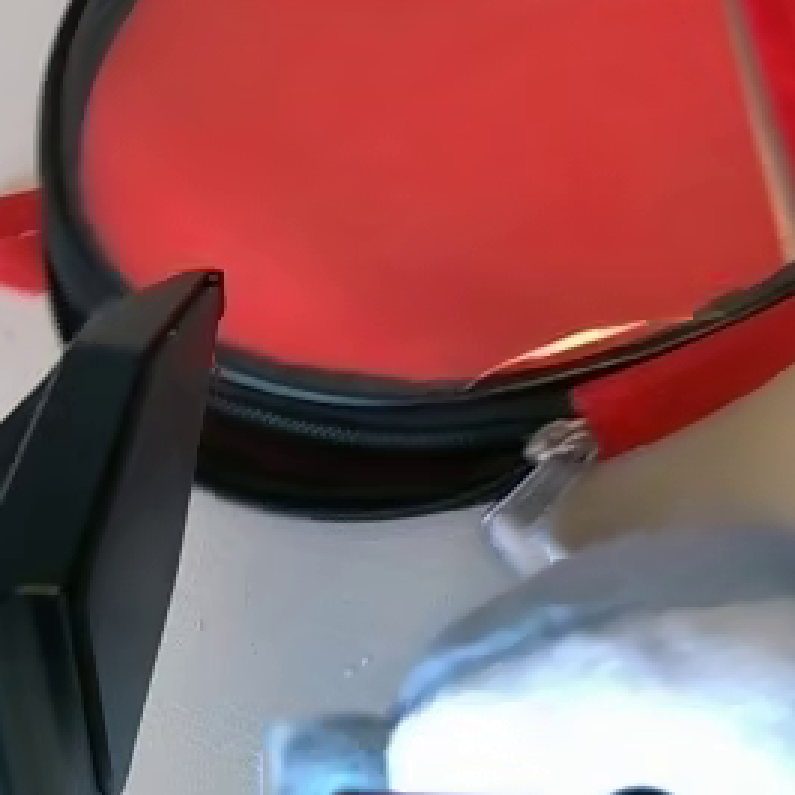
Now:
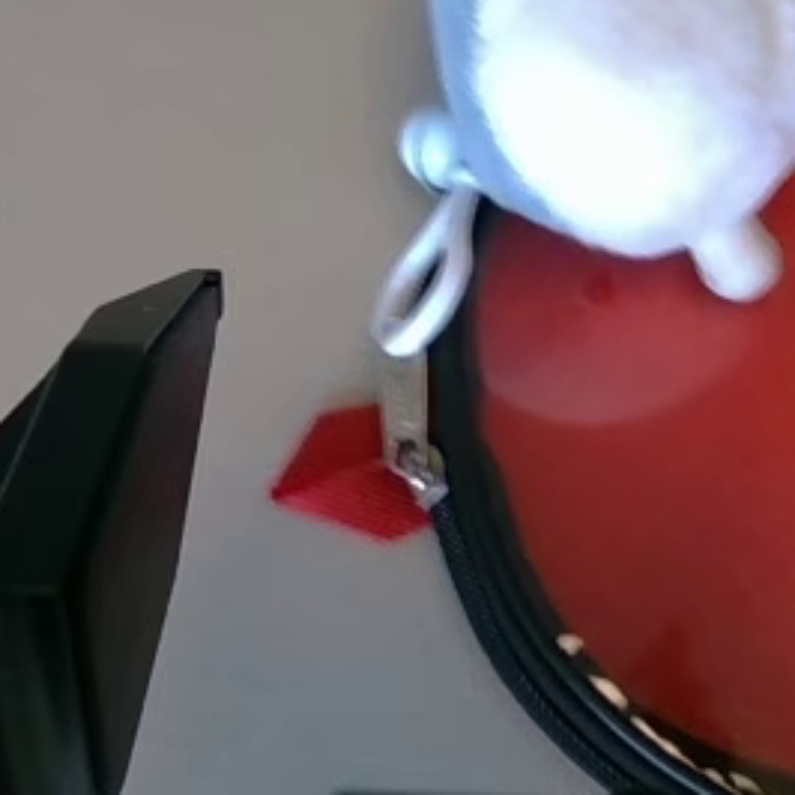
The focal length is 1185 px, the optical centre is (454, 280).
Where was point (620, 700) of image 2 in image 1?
hidden
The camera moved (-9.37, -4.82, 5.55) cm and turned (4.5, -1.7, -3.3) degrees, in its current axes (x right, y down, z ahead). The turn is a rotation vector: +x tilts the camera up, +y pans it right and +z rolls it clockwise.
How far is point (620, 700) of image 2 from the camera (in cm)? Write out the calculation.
Match in image 1: hidden, so can't triangulate
Depth ~ 20.3 cm
